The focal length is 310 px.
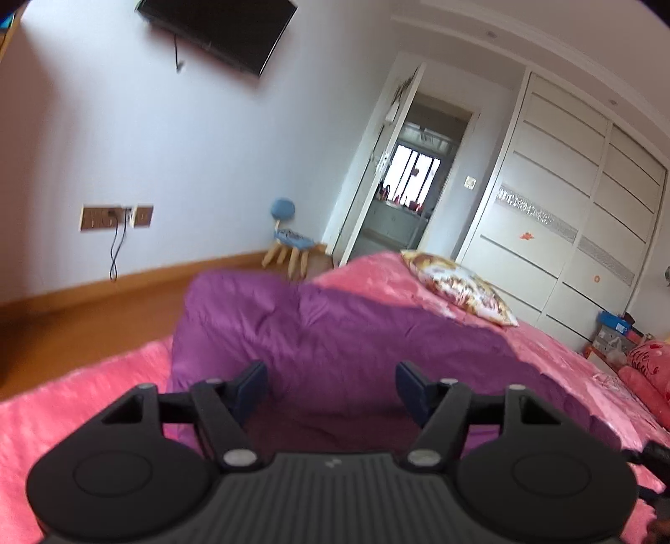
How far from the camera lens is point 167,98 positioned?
848 mm

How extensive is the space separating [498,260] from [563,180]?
2.751 feet

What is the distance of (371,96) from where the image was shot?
2269 mm

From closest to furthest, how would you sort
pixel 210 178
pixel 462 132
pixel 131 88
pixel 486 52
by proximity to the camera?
pixel 131 88
pixel 210 178
pixel 486 52
pixel 462 132

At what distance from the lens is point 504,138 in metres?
1.87

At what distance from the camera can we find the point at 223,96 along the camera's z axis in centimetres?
107.2

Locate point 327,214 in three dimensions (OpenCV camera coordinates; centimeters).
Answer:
(-2.6, -65.1, 256.8)

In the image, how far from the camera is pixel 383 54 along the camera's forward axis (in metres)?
2.05

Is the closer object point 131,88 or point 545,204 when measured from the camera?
point 131,88

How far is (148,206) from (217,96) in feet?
1.76

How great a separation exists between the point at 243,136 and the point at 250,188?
0.31 meters

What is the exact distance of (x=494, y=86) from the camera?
2043mm

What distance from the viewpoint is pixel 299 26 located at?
1.16 m

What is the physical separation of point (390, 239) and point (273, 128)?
5.903 ft

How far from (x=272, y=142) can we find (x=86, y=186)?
1035 mm

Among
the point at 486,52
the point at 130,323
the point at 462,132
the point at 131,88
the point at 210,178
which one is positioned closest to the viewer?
the point at 131,88

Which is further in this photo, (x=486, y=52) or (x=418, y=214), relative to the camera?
(x=418, y=214)

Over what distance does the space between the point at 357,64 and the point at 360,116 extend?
0.50m

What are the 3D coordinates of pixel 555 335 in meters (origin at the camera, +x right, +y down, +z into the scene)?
(1.742, 0.337, 1.942)

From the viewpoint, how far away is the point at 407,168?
2.83 metres

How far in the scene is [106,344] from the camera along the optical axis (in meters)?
0.81

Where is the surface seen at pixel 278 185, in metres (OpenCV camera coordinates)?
(-0.312, -0.639, 1.779)
